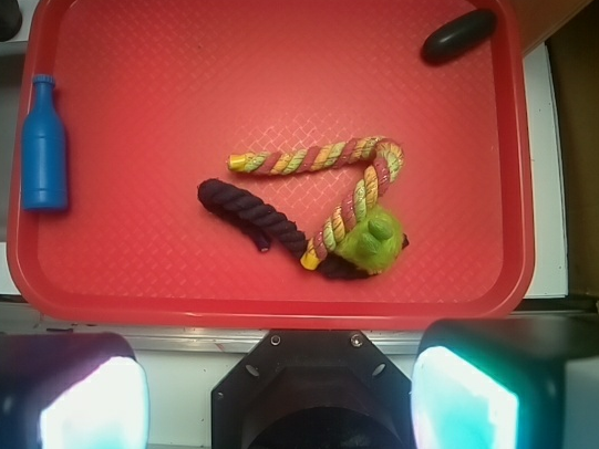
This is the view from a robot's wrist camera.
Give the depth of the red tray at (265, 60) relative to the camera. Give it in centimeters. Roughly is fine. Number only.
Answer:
30
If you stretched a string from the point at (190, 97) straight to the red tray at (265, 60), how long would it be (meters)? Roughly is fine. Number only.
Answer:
0.07
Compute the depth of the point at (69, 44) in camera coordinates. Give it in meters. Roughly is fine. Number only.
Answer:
0.29
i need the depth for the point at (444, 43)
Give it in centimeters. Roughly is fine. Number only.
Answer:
30
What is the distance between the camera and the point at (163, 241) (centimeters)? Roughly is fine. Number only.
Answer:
29
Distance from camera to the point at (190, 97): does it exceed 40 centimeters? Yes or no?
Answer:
no
